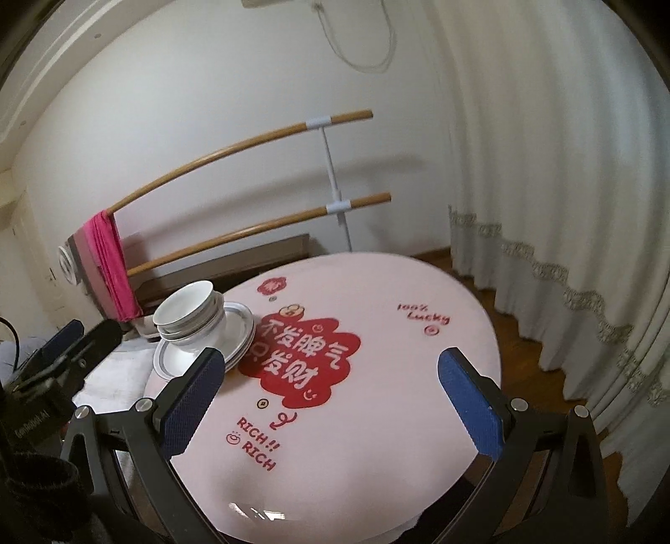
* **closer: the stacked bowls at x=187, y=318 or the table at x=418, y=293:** stacked bowls
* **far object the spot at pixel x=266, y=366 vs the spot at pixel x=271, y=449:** spot at pixel x=266, y=366
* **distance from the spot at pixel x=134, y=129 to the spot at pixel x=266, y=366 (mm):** 1767
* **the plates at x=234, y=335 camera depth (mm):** 364
